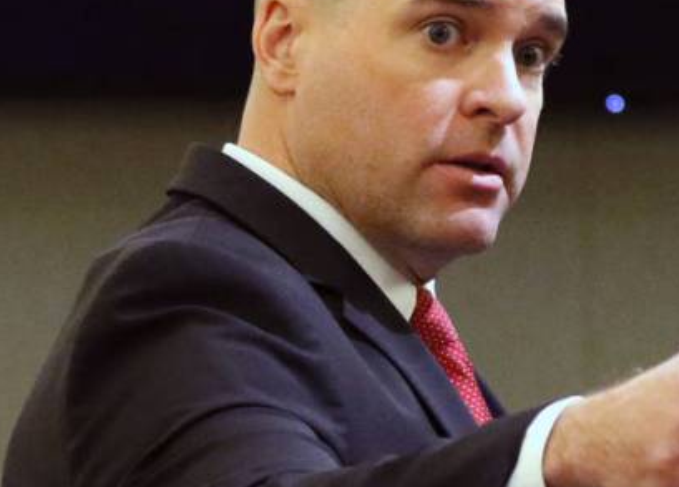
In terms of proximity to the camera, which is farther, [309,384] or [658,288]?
[658,288]

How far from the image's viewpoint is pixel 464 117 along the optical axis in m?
3.21

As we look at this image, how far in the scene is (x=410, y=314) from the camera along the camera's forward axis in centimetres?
332

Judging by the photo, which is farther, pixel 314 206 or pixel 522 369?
pixel 522 369

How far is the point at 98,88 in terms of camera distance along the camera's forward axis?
6.69 metres

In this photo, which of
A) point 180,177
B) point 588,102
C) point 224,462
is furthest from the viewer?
point 588,102

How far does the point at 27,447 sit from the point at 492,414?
0.63m

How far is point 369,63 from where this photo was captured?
128 inches

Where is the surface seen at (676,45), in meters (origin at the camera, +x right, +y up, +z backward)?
(0.50, 0.29, -6.80)

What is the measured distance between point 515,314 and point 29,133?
797mm

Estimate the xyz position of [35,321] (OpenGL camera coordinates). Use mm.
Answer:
(-454, -117, -6863)

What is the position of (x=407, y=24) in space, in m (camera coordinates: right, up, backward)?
(0.05, 0.15, -3.20)

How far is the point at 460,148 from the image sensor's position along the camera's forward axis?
3.23 m

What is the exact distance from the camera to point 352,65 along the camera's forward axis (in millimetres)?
3267

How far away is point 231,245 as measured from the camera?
293 cm

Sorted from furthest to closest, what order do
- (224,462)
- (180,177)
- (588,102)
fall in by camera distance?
(588,102) > (180,177) > (224,462)

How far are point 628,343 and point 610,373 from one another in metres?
0.07

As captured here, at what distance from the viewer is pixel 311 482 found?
236 cm

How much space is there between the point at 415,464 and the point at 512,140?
0.93 meters

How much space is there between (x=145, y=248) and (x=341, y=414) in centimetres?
16

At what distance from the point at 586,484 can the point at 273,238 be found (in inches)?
36.0

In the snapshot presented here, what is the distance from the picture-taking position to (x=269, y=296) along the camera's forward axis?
2.75 meters

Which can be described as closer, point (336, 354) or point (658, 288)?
point (336, 354)
